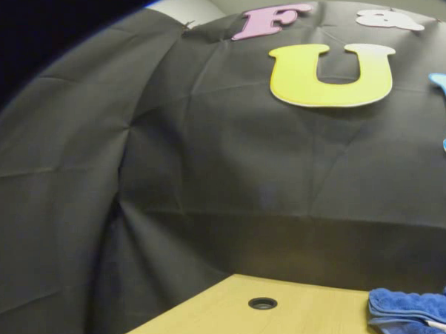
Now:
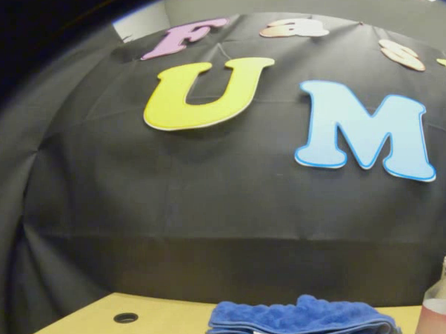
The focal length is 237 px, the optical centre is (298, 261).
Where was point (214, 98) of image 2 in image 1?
[349, 79]
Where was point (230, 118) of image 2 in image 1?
[377, 100]
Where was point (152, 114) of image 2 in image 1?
[282, 89]
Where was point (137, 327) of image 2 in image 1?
[281, 314]
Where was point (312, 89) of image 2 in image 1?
[441, 82]
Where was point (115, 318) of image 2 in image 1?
[250, 304]
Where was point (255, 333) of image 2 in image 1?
[428, 322]
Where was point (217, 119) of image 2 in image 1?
[363, 100]
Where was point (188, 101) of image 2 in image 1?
[321, 79]
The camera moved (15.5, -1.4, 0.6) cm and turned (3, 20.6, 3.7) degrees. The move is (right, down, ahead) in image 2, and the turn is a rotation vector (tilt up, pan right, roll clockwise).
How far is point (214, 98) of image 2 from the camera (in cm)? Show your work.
In image 1: (349, 79)
Lens distortion: too large to triangulate
Estimated depth ≈ 45.4 cm
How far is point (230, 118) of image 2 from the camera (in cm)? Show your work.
In image 1: (377, 100)
Lens distortion: too large to triangulate
Estimated depth ≈ 47.2 cm
